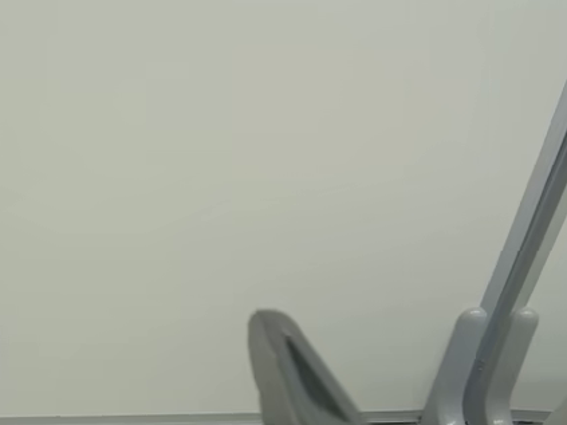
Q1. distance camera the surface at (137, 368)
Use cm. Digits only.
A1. 74.5

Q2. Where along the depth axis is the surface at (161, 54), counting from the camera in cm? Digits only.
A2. 62.9

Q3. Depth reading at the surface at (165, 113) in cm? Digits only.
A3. 65.0

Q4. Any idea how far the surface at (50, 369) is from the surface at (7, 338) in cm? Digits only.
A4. 6.6

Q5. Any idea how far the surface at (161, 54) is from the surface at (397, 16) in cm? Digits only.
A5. 24.1

